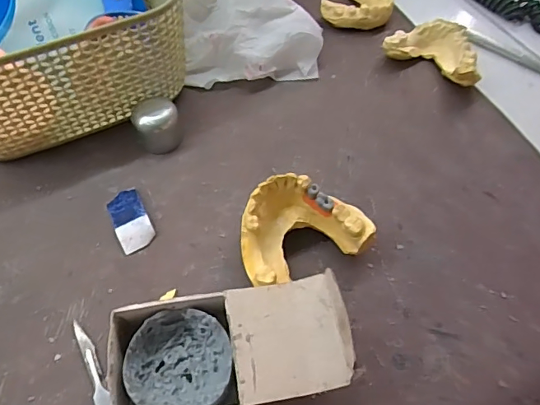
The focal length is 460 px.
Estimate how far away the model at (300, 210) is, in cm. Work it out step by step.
Endpoints: (241, 229), (376, 229)
True span ≈ 7.7 cm
Apparent span = 376 - 241 = 135 px
Distance from the camera = focal length × true span / apparent span = 460 × 7.7 / 135 = 26.2 cm
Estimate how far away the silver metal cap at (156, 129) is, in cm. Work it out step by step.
Endpoints: (156, 97), (156, 154)
True span ≈ 3.7 cm
Apparent span = 154 - 97 = 57 px
Distance from the camera = focal length × true span / apparent span = 460 × 3.7 / 57 = 29.9 cm
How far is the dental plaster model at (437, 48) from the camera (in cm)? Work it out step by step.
Endpoints: (384, 39), (481, 76)
True span ≈ 7.9 cm
Apparent span = √((481 - 384)² + (76 - 39)²) = 104 px
Distance from the camera = focal length × true span / apparent span = 460 × 7.9 / 104 = 34.9 cm
